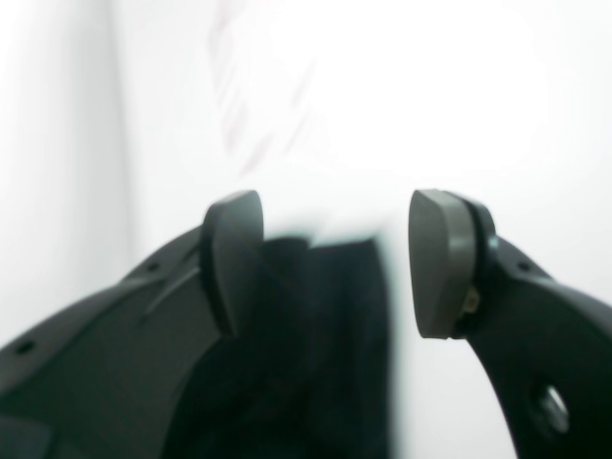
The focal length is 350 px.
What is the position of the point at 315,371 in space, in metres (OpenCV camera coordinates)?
(0.007, 0.092, 0.224)

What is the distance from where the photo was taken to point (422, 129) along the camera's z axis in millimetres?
222

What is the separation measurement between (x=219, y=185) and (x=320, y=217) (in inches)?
4.57

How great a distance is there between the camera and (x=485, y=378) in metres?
0.189

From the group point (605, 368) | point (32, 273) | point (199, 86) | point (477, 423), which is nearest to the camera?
point (605, 368)

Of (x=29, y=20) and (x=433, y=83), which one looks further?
(x=29, y=20)

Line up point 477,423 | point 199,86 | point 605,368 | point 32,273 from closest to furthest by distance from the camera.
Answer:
point 605,368 < point 477,423 < point 199,86 < point 32,273

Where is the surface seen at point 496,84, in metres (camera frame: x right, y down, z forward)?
(0.115, -0.088, 0.197)

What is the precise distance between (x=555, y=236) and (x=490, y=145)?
0.065 m

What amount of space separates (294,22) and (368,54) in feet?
0.269

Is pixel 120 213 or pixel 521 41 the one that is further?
pixel 120 213

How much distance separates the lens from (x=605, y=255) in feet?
0.533

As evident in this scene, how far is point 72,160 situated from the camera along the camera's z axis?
1.767 ft

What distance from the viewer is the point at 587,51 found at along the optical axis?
171 mm

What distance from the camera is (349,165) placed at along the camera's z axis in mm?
253

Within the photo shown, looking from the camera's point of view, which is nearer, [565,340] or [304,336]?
[565,340]

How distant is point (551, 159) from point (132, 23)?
0.462 m

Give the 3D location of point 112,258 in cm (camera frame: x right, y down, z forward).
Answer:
(-28.4, 4.3, 54.7)

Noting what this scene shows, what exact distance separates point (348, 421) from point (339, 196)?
15.5 centimetres

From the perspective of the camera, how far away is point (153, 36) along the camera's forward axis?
1.317 ft

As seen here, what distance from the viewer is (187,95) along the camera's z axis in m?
0.365

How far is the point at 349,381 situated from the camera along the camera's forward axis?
0.740 ft

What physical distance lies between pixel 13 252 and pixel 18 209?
55mm
